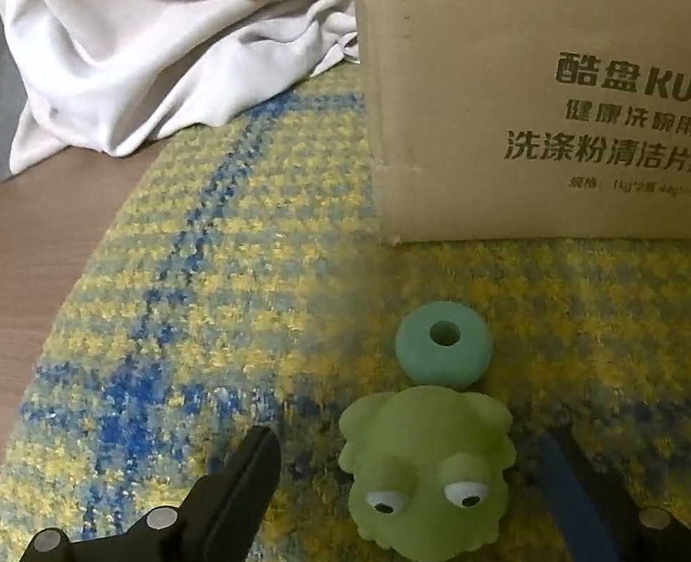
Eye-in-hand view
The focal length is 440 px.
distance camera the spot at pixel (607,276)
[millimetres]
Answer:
Close to 173mm.
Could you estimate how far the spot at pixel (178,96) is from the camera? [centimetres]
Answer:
It's roughly 33.0cm from the lens.
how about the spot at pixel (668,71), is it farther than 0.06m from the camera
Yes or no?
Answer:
Yes
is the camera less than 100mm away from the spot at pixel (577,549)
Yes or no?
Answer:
Yes
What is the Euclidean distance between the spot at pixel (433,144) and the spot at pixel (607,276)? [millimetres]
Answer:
Around 100mm, point to point.
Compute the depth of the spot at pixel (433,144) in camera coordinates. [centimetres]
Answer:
Close to 15.7cm.
